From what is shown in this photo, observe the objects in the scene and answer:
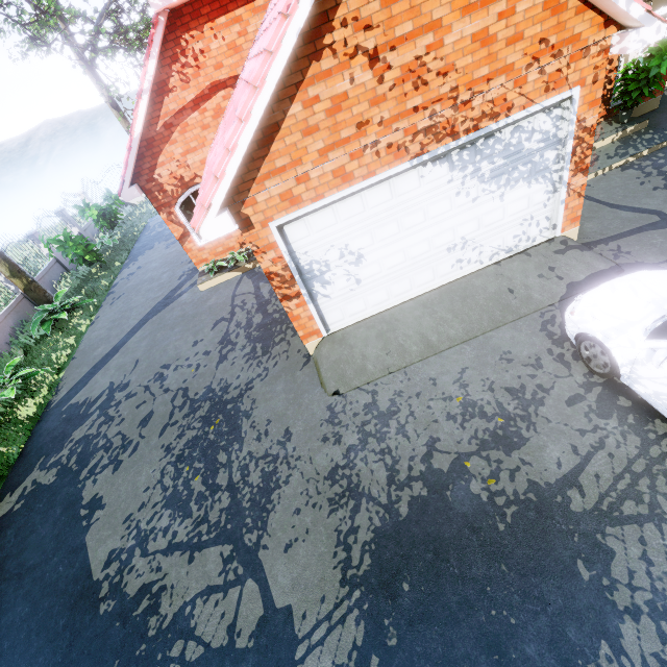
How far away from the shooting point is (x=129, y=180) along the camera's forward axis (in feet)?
30.3

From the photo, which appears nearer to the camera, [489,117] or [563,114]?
[489,117]

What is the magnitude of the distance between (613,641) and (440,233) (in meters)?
5.63

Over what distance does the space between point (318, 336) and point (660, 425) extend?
521 centimetres

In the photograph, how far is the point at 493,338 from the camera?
5859mm

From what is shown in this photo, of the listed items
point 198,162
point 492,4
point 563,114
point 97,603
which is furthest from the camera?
point 198,162

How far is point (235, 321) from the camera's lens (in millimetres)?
8984

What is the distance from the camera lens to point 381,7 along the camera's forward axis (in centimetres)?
398

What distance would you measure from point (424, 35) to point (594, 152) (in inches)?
294

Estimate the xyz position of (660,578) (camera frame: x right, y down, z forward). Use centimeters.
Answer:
(316, 237, 322)

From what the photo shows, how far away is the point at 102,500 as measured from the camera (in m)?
6.11

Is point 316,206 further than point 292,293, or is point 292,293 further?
point 292,293

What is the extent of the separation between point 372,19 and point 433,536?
6303 millimetres

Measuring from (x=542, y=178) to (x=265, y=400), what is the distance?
6564mm

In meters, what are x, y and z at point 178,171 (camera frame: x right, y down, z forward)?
(-4.47, -4.68, 9.63)

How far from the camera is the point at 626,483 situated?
12.6 feet

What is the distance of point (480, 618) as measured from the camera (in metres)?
3.43

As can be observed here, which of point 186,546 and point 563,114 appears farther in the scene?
point 563,114

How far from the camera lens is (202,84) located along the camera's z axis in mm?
8609

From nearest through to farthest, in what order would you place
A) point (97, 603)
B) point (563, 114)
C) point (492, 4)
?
point (492, 4), point (97, 603), point (563, 114)

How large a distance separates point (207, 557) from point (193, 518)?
710 millimetres

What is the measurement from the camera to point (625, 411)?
436 cm

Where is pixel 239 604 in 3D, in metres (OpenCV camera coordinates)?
(-1.19, 3.43, 4.22)
